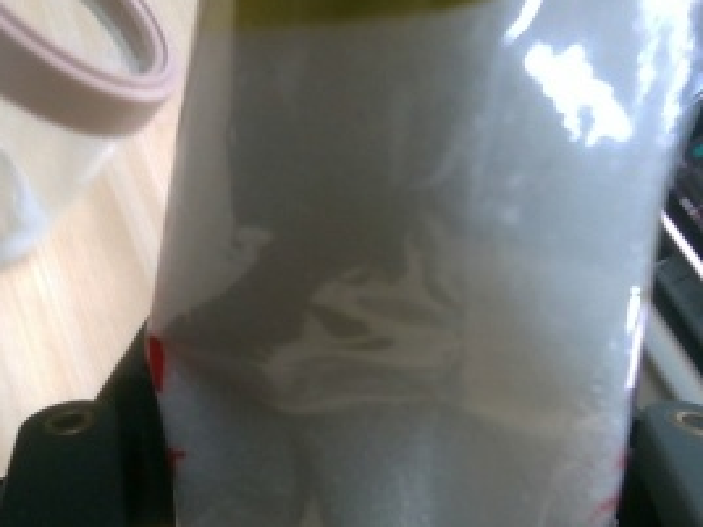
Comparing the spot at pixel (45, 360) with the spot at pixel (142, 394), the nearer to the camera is the spot at pixel (142, 394).
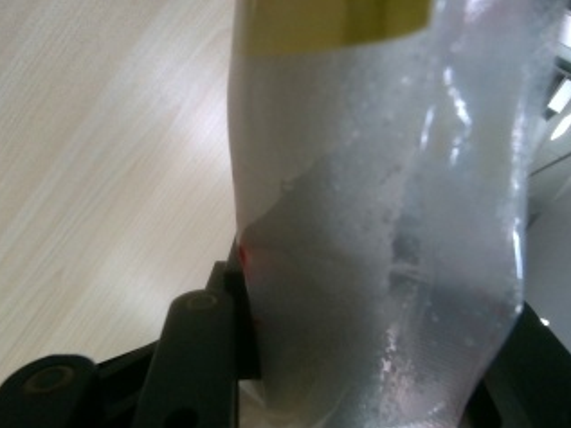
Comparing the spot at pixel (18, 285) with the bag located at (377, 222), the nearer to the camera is the bag located at (377, 222).
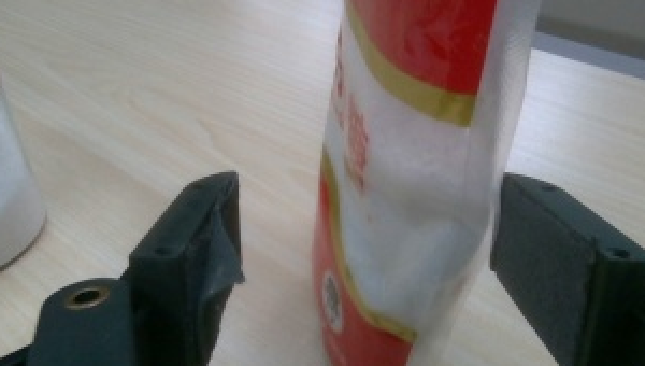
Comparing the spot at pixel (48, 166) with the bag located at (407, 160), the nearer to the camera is the bag located at (407, 160).
